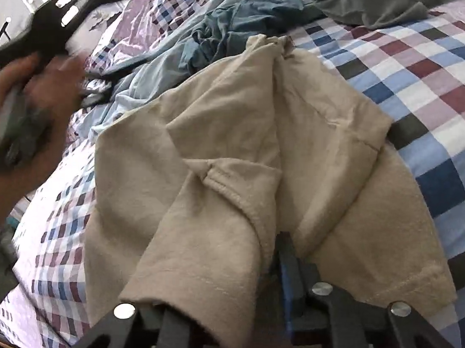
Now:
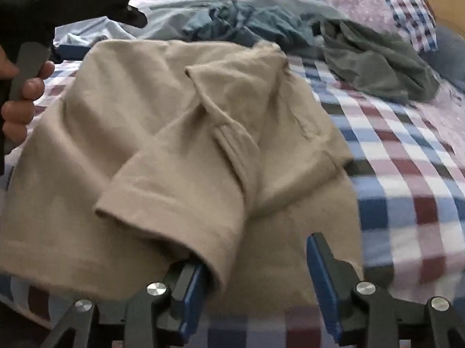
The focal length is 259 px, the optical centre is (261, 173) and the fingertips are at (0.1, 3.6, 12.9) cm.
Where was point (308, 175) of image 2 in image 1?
[344, 181]
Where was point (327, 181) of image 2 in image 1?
[372, 172]
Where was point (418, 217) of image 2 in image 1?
out of view
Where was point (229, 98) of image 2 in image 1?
[219, 136]
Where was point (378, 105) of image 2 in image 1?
[400, 34]
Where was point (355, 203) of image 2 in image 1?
[414, 186]
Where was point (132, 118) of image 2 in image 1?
[151, 199]
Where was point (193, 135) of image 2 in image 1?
[203, 189]
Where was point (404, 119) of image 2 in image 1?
[434, 35]
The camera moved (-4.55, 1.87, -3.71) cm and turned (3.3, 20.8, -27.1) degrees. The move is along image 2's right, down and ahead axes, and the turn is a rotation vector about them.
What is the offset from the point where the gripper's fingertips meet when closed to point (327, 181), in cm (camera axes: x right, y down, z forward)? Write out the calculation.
In image 1: (372, 172)
Lens distortion: small
Corrected for the turn = (372, 172) rotated by (-3.3, -20.8, 27.1) degrees = (261, 212)
Shift in x = 261 - 327 = -66 px
Pixels from centre = 261 - 261 = 0 px
Depth = (focal length * move right - pixels from centre * move ahead) / shift = (259 * (-4.55) - 0 * (-3.71)) / (-66) = (-1178.45 - 0) / (-66) = -1178.45 / (-66) = 17.9 cm
Right of the camera = (x - centre x) * depth / focal length = (327 - 261) * 17.9 / 259 = 4.6 cm
Down from the camera = (y - centre y) * depth / focal length = (181 - 173) * 17.9 / 259 = 0.6 cm
Offset = (right, down, depth) - fingertips = (4.6, 0.6, 17.9) - (0.1, 3.6, 12.9) = (4.5, -3.0, 5.0) cm
Is that point where the fingertips would close? no
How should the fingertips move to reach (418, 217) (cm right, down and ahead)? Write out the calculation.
In image 1: out of view, so can't triangulate
Depth ~ 17.9 cm
Right of the camera ~ 12.6 cm
Down from the camera ~ 3.6 cm
Offset = (right, down, depth) - fingertips = (12.6, 3.6, 17.9) - (0.1, 3.6, 12.9) = (12.5, 0.0, 5.0) cm
Is that point where the fingertips would close? no
